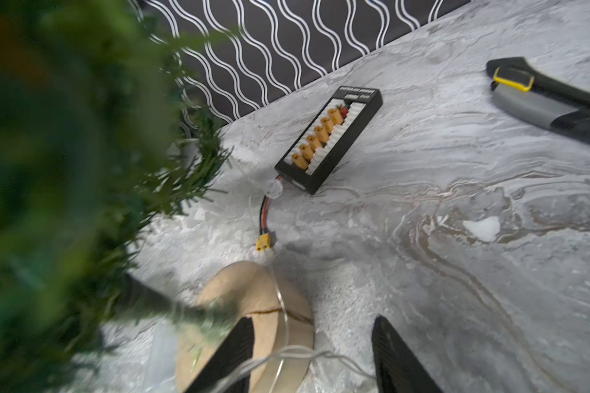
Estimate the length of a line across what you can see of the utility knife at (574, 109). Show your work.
Real size ≈ 3.4 cm
Edges: (563, 135), (583, 89)
Size in the image = √((583 − 563)² + (135 − 89)²) = 50 px
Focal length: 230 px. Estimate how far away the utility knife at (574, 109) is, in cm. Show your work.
Distance from the camera = focal length × real size ÷ size in the image = 230 × 3.4 ÷ 50 = 15.6 cm
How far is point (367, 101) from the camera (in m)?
0.274
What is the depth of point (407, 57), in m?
0.314
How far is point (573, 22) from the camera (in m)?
0.217
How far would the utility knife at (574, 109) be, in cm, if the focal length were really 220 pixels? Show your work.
Distance from the camera = focal length × real size ÷ size in the image = 220 × 3.4 ÷ 50 = 15.0 cm
